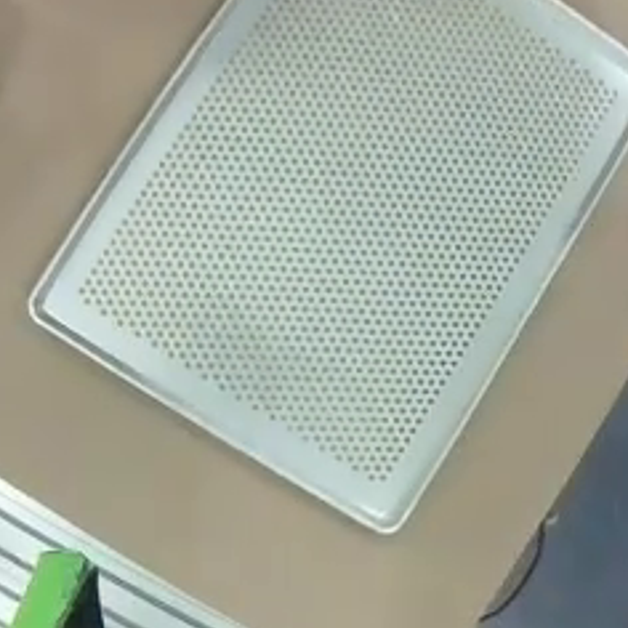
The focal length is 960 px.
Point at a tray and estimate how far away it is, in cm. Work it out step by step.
Location: (317, 248)
Edges: (174, 81), (533, 305)
Size in the image = √((533 - 174)² + (305 - 81)²) = 423 px
True size ≈ 30.5 cm
Distance from the camera = focal length · true size / size in the image = 960 · 30.5 / 423 = 69.2 cm
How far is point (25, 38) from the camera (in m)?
0.65
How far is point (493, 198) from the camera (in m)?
0.70
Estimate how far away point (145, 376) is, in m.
0.66
